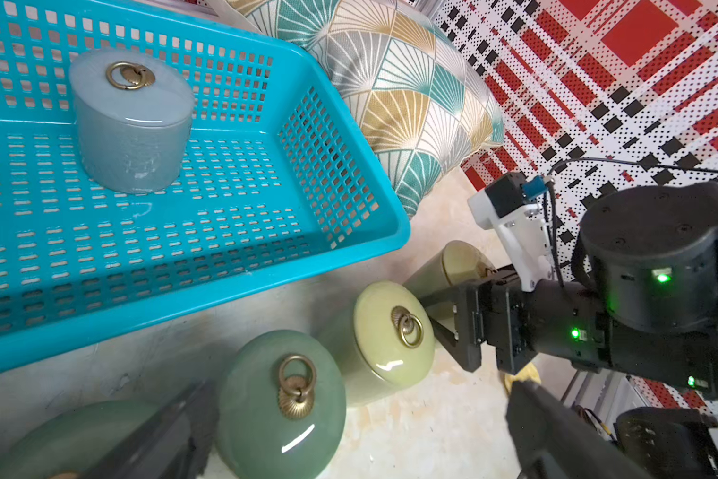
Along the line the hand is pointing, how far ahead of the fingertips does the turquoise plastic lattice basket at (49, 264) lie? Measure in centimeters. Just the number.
13.0
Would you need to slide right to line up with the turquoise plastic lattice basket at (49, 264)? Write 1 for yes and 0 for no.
0
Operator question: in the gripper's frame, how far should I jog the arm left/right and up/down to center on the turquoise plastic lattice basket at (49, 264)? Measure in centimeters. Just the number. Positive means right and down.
-22.6, 4.4
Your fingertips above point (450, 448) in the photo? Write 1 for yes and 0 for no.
1
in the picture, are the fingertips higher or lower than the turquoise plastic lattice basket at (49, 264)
lower
